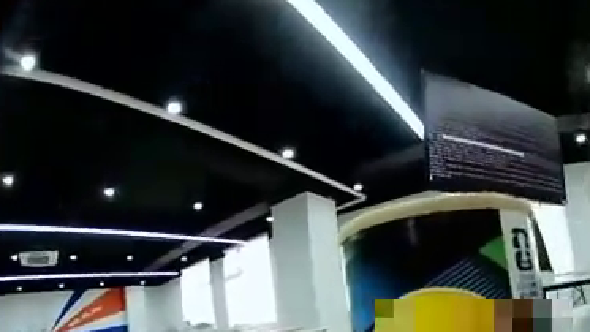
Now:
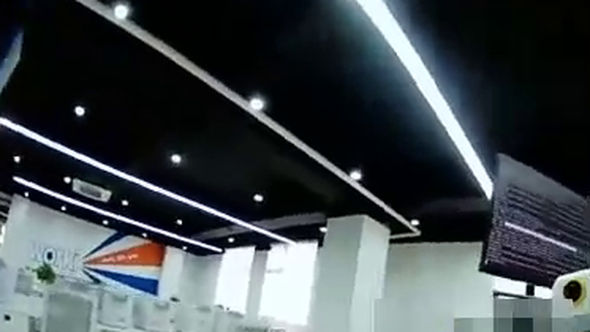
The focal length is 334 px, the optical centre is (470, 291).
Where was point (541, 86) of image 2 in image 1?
[458, 19]
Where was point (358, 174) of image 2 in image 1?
[290, 152]
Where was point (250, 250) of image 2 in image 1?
[205, 263]
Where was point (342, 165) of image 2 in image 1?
[273, 147]
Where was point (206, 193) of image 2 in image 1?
[147, 218]
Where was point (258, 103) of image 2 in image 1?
[175, 107]
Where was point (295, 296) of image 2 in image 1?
[259, 294]
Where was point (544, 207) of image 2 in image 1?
[483, 116]
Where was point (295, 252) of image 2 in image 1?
[248, 251]
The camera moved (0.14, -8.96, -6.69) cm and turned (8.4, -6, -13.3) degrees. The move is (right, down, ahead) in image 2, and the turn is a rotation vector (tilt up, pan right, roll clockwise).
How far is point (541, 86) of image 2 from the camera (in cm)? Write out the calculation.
Same point in image 1: (458, 19)
Lens distortion: too large to triangulate
Estimated depth ~ 215.1 cm
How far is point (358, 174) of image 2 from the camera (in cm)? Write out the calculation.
Same point in image 1: (290, 152)
Lens distortion: too large to triangulate
Estimated depth ~ 349.5 cm
